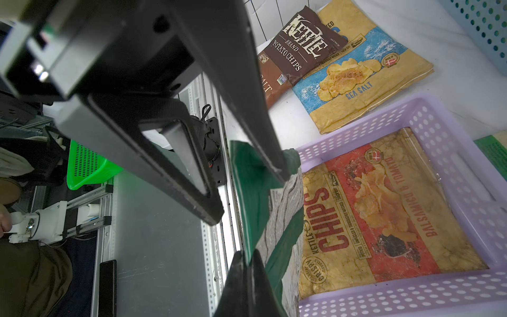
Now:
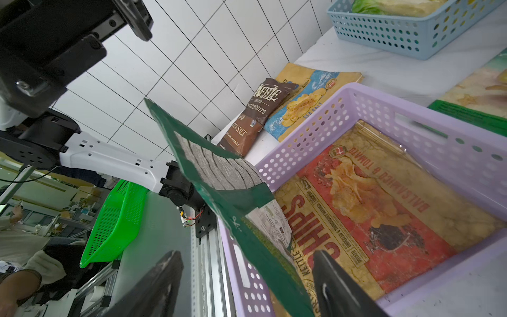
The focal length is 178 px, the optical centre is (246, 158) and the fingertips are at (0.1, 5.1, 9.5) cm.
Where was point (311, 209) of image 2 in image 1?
[333, 204]
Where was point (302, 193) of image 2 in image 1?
[328, 188]
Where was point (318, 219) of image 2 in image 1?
[337, 215]
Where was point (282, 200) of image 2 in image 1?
[306, 188]
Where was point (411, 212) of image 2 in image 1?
[419, 233]
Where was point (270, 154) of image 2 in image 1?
[309, 144]
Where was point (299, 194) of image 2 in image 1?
[324, 187]
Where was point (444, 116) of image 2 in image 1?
[503, 183]
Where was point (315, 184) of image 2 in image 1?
[343, 183]
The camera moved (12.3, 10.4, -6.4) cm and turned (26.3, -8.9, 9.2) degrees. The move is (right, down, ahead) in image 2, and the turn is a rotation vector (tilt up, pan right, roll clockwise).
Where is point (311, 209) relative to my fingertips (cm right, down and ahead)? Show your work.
Same point in image 1: (333, 204)
Lens distortion: small
Without the rotation = (333, 204) rotated by (-26.3, 8.9, -9.2) degrees = (419, 299)
Disparity in x = 419 - 311 = 108 px
Pixels from centre = 419 - 246 = 173 px
Depth = (focal length × move right - pixels from centre × move ahead) / disparity = (178 × 12.3 - 173 × (-6.4)) / 108 = (2189.4 - (-1107.2)) / 108 = 3296.6 / 108 = 30.5 cm
Right of the camera ≈ 11.3 cm
Down from the camera ≈ 8.2 cm
From the fingertips = (right, down, depth) - fingertips = (11.3, 8.2, 30.5) - (0.1, 5.1, 9.5) = (11.2, 3.1, 21.0) cm
Between the fingers? no
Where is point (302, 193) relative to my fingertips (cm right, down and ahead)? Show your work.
Same point in image 1: (328, 188)
Lens distortion: small
Without the rotation = (328, 188) rotated by (-26.3, 8.9, -9.2) degrees = (400, 273)
Disparity in x = 400 - 302 = 98 px
Pixels from centre = 400 - 246 = 154 px
Depth = (focal length × move right - pixels from centre × move ahead) / disparity = (178 × 12.3 - 154 × (-6.4)) / 98 = (2189.4 - (-985.6)) / 98 = 3175 / 98 = 32.4 cm
Right of the camera ≈ 10.3 cm
Down from the camera ≈ 5.9 cm
From the fingertips = (right, down, depth) - fingertips = (10.3, 5.9, 32.4) - (0.1, 5.1, 9.5) = (10.2, 0.8, 22.9) cm
Between the fingers? no
